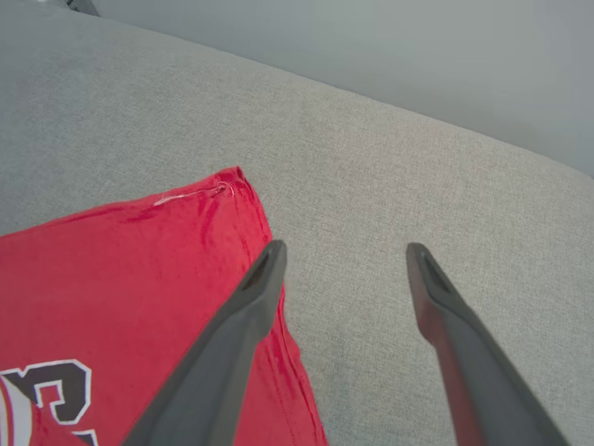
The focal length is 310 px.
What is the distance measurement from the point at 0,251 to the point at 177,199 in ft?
0.467

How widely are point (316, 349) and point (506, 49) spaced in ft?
1.383

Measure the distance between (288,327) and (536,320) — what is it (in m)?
0.216

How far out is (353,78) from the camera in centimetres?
49.8

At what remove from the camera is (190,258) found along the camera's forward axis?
259mm

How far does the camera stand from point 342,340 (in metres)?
0.237

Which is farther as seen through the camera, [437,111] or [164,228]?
[437,111]

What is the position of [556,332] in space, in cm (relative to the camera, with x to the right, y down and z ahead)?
(22.8, 9.7, 23.9)

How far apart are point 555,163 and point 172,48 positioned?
18.91 inches

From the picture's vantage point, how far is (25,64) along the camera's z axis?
35.5 centimetres

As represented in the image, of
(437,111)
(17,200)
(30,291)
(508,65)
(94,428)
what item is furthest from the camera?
(437,111)

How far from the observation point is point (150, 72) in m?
0.349

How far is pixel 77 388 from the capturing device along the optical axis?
0.225 meters

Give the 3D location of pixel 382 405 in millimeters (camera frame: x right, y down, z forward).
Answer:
(63, 137, 221)

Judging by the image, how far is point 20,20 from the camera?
395 mm

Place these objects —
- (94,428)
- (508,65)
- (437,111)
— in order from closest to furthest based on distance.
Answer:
1. (94,428)
2. (508,65)
3. (437,111)

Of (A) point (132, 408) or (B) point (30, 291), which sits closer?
(A) point (132, 408)

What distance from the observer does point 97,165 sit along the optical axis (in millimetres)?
296

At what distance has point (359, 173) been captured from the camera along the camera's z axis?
297 millimetres

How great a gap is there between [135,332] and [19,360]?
0.080 metres

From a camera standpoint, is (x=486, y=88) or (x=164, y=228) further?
(x=486, y=88)

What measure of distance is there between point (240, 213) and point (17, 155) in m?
0.220

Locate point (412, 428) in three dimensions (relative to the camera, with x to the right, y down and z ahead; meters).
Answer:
(0.085, 0.152, 0.215)
